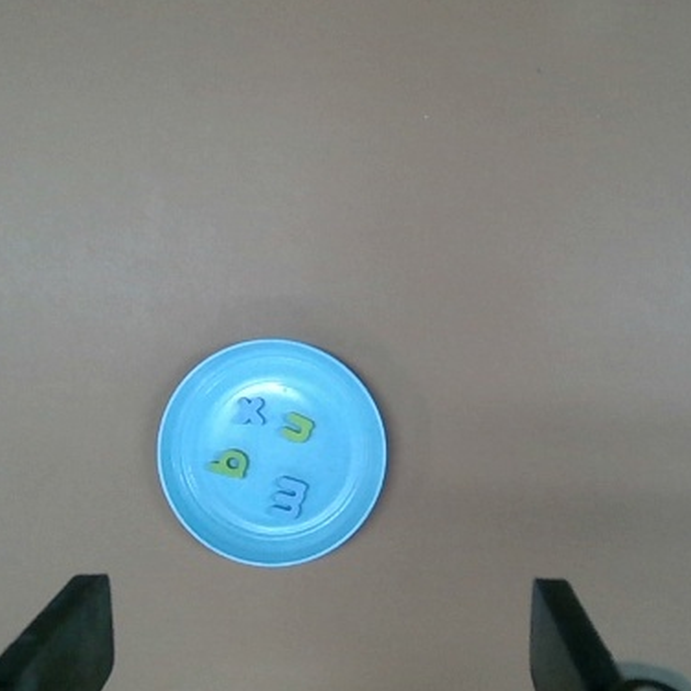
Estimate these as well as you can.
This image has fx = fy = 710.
Can you tell whether the blue plate is broader than 34cm? Reply YES or NO. Answer: NO
Tell me how far into the scene the blue plate sits, measured from the camera. I need it in centimeters. Digits only. Answer: 64.0
